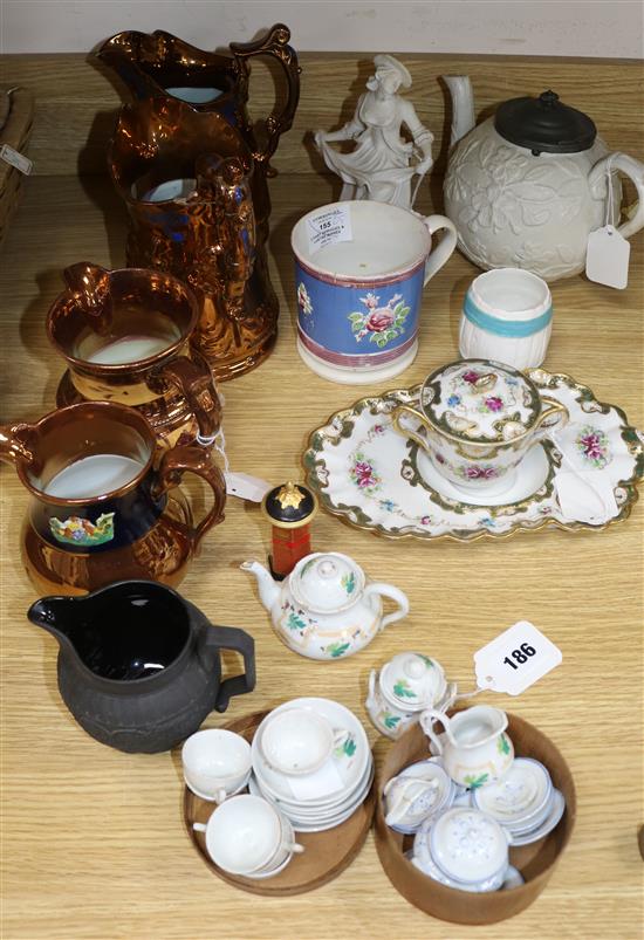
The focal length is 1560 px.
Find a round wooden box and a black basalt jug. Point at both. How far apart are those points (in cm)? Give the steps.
Round wooden box: pixel (519, 857), depth ≈ 82.3 cm
Black basalt jug: pixel (142, 663), depth ≈ 88.2 cm
Offset across the image ≈ 22.6 cm
Depth offset = 88.2 − 82.3 = 5.9 cm
Straight-line distance = √(offset across the image² + depth offset²) = √(22.6² + 5.9²) = 23.4 cm
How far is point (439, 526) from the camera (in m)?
0.968
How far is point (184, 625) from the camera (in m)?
0.858
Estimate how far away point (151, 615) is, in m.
0.873
